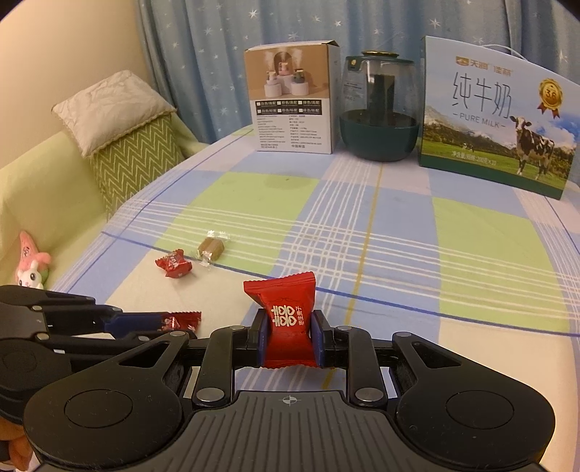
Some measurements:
Operator: What's nearer the camera in this picture, the spot at pixel x=355, y=191 or the spot at pixel x=190, y=152?
Robot: spot at pixel x=355, y=191
Operator: I need the actual distance from the spot at pixel x=335, y=239 to the spot at pixel x=190, y=152, not the on-screen one. Measure in centimetres. Round it. Number only.
Robot: 104
Operator: If I'm looking through this camera, how far away is the spot at pixel x=442, y=343 (centimetres)? Round it. Number only.
Robot: 17
Operator: Seen from the camera, which is farther off, the spot at pixel x=335, y=224 or the spot at pixel x=185, y=42?
Robot: spot at pixel x=185, y=42
Operator: What depth does the camera see the spot at pixel x=458, y=343 at (centimetres)? Round it. Number only.
Robot: 16
Operator: What's the camera's distance to the spot at pixel x=335, y=239 (centimetres)? Round it. Number only.
Robot: 26
Operator: Now find how far the spot at pixel x=185, y=42 is from the spot at pixel x=458, y=343. Measure in centimetres. Round it. Number only.
Robot: 135
